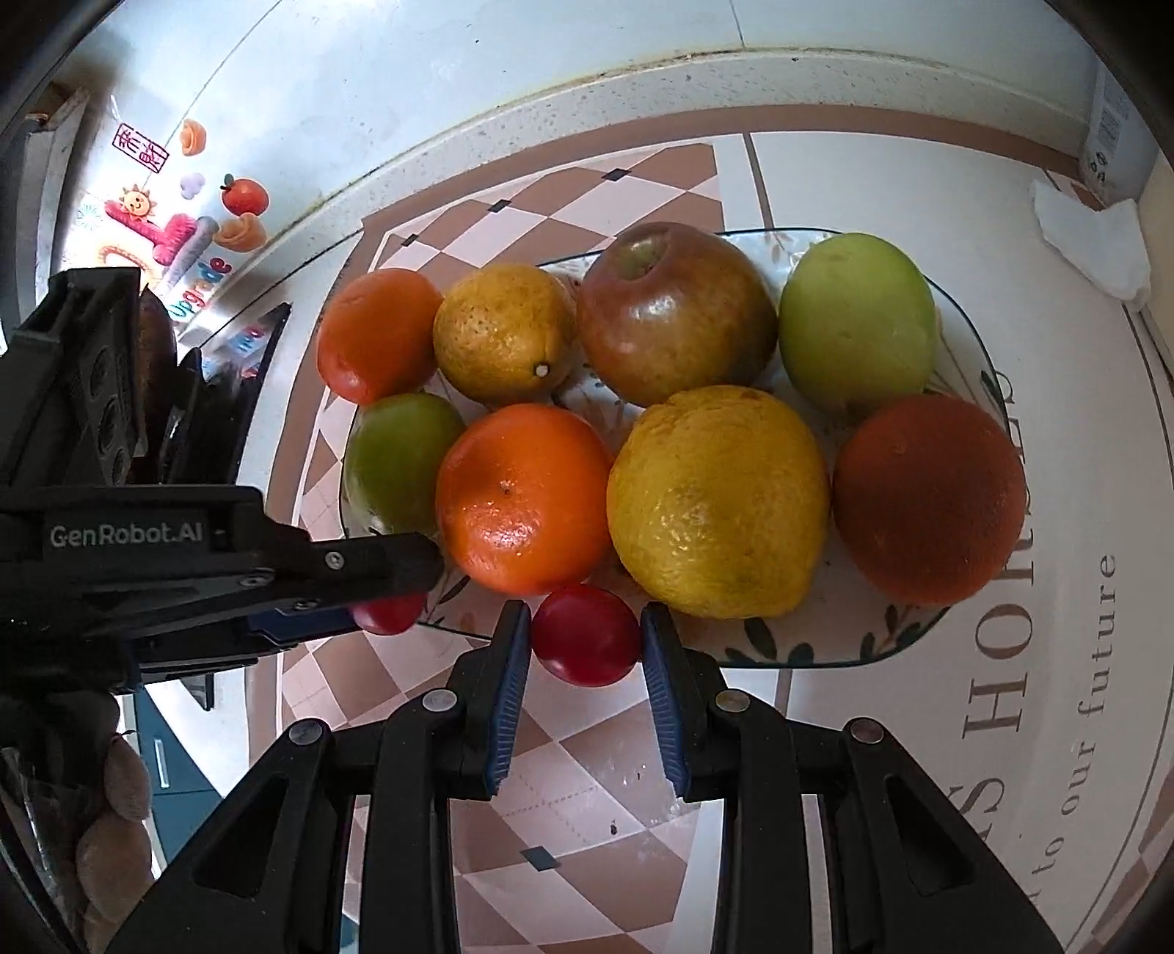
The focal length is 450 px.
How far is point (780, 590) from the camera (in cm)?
10.0
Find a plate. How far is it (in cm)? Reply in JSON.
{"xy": [845, 624], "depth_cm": 11.5}
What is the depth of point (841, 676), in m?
0.13
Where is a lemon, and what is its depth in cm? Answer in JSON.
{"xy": [719, 494], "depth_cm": 9.5}
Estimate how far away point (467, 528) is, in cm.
13.2
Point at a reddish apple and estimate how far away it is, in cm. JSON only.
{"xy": [254, 200], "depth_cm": 28.5}
